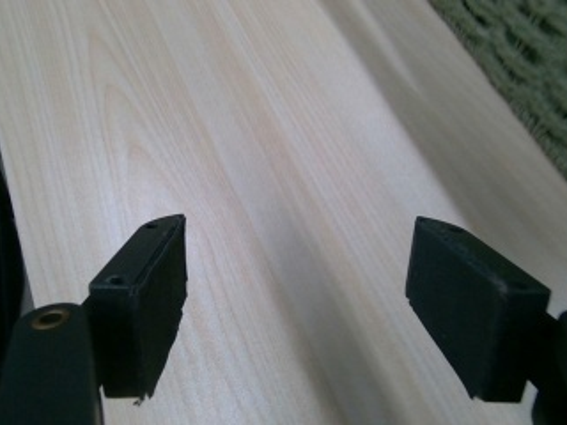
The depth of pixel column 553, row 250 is 148 mm.
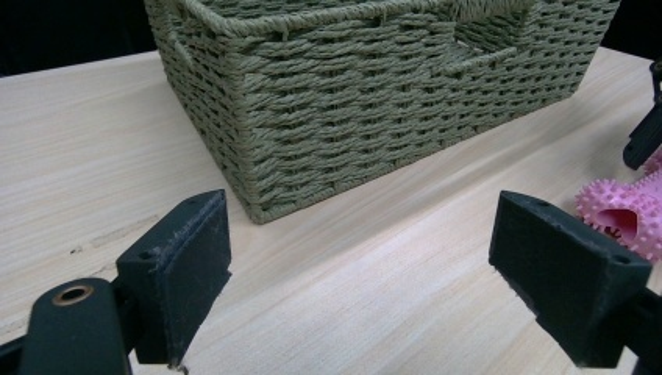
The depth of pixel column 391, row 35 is 198 mm.
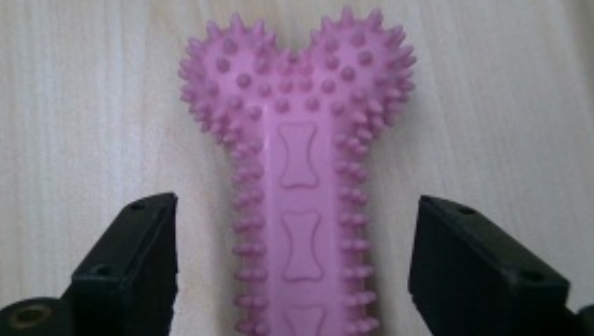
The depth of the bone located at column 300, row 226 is 105 mm.
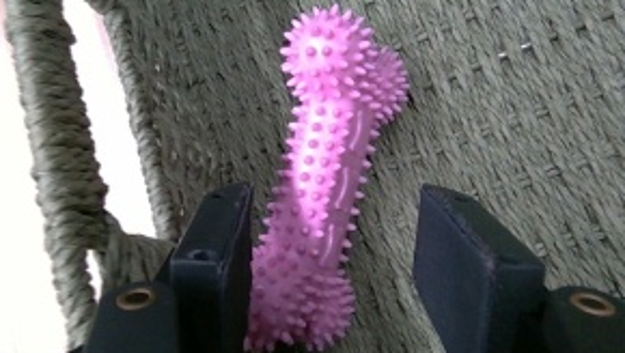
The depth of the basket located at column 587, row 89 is 185 mm.
